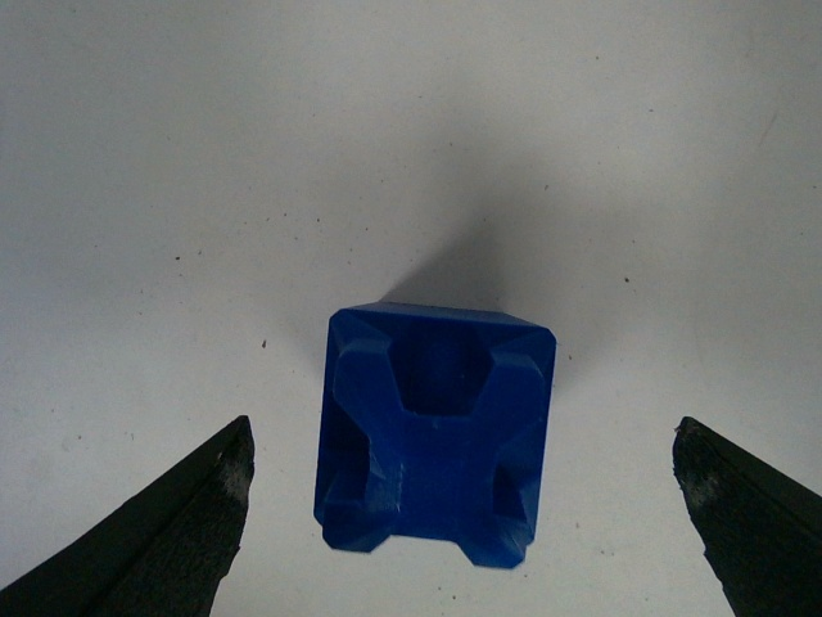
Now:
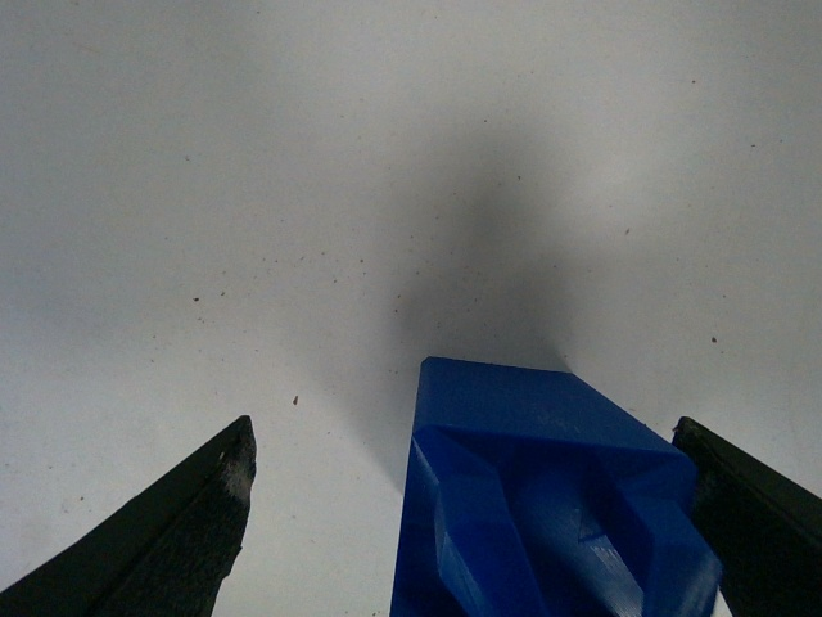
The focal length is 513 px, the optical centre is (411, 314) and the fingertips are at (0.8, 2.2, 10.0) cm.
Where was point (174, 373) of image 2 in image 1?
[158, 323]
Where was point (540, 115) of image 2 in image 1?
[467, 90]
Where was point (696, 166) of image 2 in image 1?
[603, 129]
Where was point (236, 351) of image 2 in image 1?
[212, 302]
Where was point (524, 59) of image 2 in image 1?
[452, 44]
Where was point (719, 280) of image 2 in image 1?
[628, 228]
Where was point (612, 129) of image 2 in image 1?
[529, 100]
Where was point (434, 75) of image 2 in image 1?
[377, 60]
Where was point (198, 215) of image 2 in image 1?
[178, 185]
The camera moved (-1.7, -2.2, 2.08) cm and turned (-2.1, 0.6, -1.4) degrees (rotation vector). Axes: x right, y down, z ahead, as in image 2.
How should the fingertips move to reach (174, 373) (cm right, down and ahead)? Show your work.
In image 1: (158, 323)
Lens distortion: small
Without the rotation = (158, 323) rotated by (2.1, -0.6, 1.4) degrees = (151, 298)
Disparity in y = 298 - 373 = -75 px
Pixels from centre = 298 - 314 = -16 px
Depth = (focal length * move down - pixels from centre * move ahead) / disparity = (513 * (-2.2) - (-16) * 2.08) / (-75) = (-1128.6 - (-33.28)) / (-75) = -1095.32 / (-75) = 14.6 cm
Right of the camera = (x - centre x) * depth / focal length = (174 - 411) * 14.6 / 513 = -6.7 cm
Down from the camera = (y - centre y) * depth / focal length = (373 - 314) * 14.6 / 513 = 1.7 cm
From the fingertips = (right, down, depth) - fingertips = (-6.7, 1.7, 14.6) - (0.8, 2.2, 10.0) = (-7.5, -0.5, 4.6) cm
Between the fingers? no
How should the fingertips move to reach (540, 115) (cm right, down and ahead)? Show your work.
In image 1: (467, 90)
Lens distortion: small
Without the rotation = (467, 90) rotated by (2.1, -0.6, 1.4) degrees = (468, 69)
Disparity in x = 468 - 540 = -72 px
Pixels from centre = 468 - 411 = 57 px
Depth = (focal length * move right - pixels from centre * move ahead) / disparity = (513 * (-1.7) - 57 * 2.08) / (-72) = (-872.1 - 118.56) / (-72) = -990.66 / (-72) = 13.8 cm
Right of the camera = (x - centre x) * depth / focal length = (540 - 411) * 13.8 / 513 = 3.5 cm
Down from the camera = (y - centre y) * depth / focal length = (115 - 314) * 13.8 / 513 = -5.4 cm
From the fingertips = (right, down, depth) - fingertips = (3.5, -5.4, 13.8) - (0.8, 2.2, 10.0) = (2.7, -7.6, 3.8) cm
Between the fingers? no
